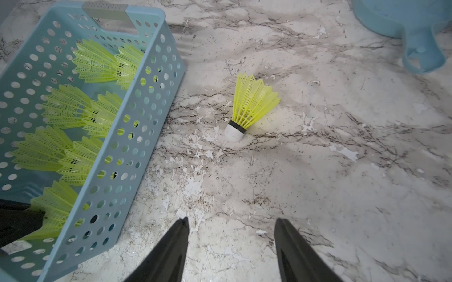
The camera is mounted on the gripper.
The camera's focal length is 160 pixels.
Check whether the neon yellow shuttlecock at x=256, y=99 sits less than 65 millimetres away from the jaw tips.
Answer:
no
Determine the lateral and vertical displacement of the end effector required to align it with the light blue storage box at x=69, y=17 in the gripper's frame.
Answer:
left: 24.3 centimetres; up: 13.7 centimetres
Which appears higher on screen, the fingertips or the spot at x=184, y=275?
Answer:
the fingertips
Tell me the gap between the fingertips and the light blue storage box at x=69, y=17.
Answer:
36.1 centimetres
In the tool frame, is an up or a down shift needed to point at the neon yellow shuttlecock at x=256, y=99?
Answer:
up
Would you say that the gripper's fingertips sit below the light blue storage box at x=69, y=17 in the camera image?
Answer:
yes
